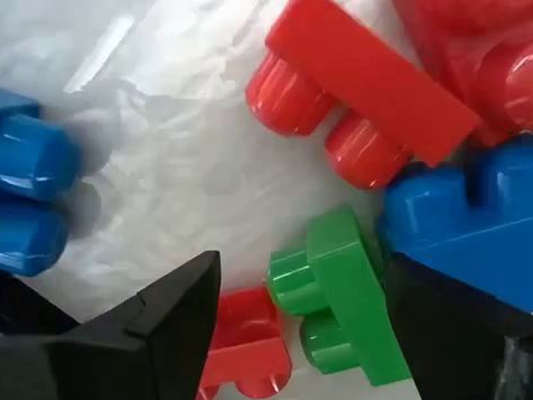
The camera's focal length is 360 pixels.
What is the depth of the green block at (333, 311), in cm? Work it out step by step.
Real size ≈ 6.3 cm
Edge pixels: (311, 220), (348, 368)
Apparent size = √((348 - 311)² + (368 - 220)²) = 153 px
Depth = focal length · real size / apparent size = 360 · 6.3 / 153 = 14.8 cm
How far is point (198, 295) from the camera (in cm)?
8.4
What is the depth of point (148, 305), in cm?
7.1
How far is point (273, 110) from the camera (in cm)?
12.0
